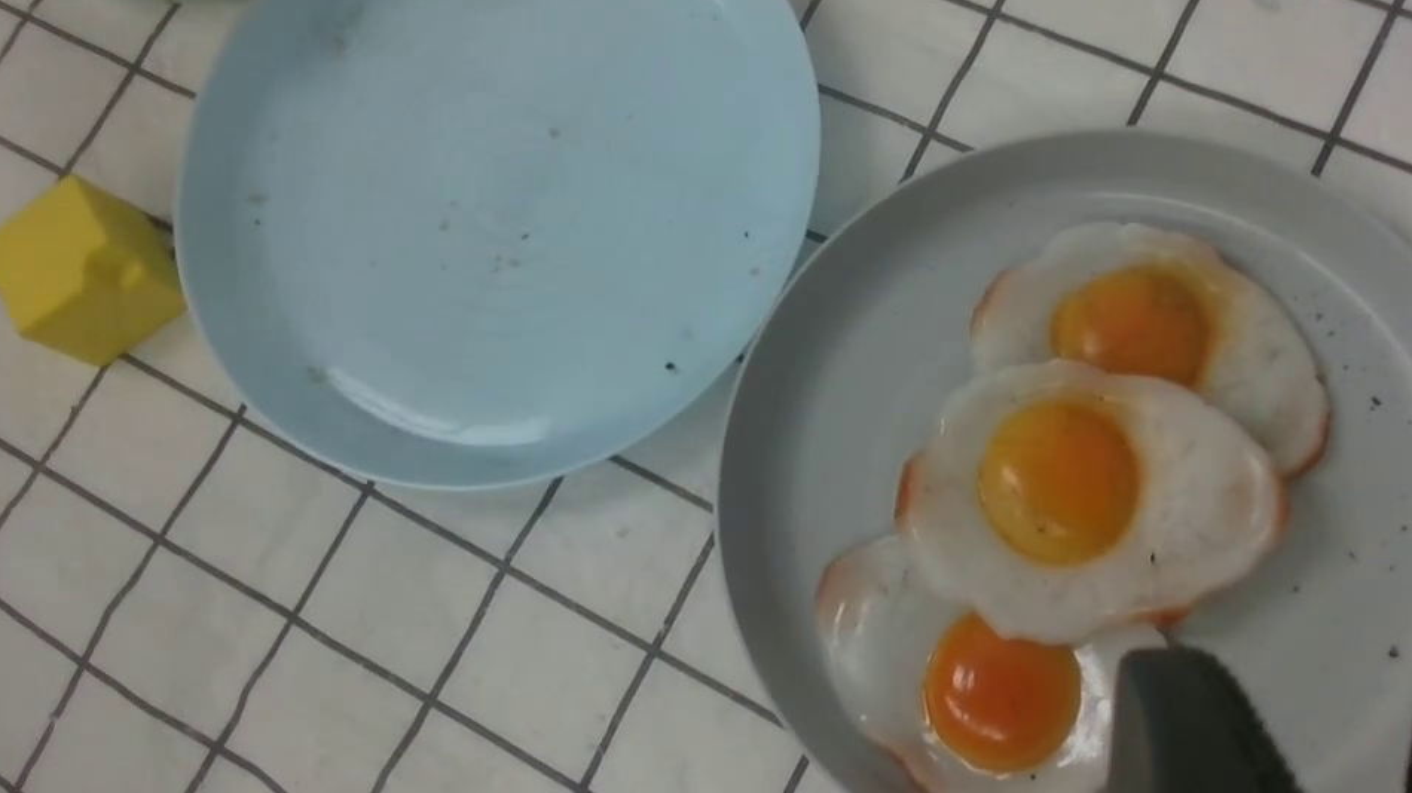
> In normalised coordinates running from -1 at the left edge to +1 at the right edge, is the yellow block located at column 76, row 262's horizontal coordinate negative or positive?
negative
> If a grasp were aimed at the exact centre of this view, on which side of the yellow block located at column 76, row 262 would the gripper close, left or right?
right
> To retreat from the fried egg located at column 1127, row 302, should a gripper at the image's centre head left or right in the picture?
left
